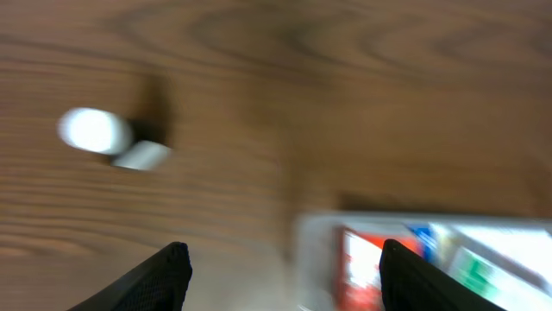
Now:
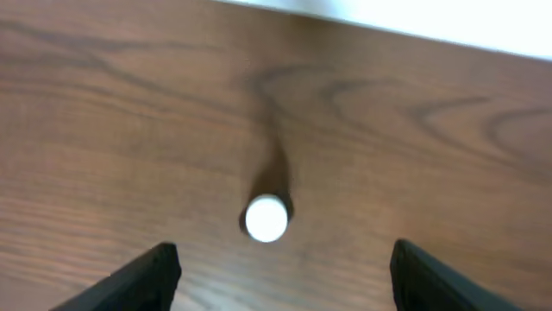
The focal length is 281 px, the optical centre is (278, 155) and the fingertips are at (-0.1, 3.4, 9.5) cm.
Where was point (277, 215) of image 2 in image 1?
[101, 123]
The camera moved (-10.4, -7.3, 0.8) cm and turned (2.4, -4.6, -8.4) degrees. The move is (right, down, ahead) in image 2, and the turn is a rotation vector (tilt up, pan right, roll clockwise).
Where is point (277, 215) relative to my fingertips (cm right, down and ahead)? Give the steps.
Same point in image 1: (101, 123)
Lens distortion: small
Corrected for the turn = (101, 123) rotated by (-2.4, 4.6, 8.4) degrees = (137, 113)
Parallax in x = 137 - 277 = -140 px
Pixels from centre = 137 - 278 = -141 px
Depth = (focal length * move right - pixels from centre * move ahead) / parallax = (281 * (-10.4) - (-141) * 0.8) / (-140) = (-2922.4 - (-112.8)) / (-140) = -2809.6 / (-140) = 20.1 cm
Right of the camera = (x - centre x) * depth / focal length = (277 - 278) * 20.1 / 281 = -0.1 cm
Down from the camera = (y - centre y) * depth / focal length = (215 - 155) * 20.1 / 281 = 4.3 cm
From the fingertips = (right, down, depth) - fingertips = (-0.1, 4.3, 20.1) - (-0.1, 3.4, 9.5) = (0.0, 0.9, 10.6) cm
Between the fingers? no
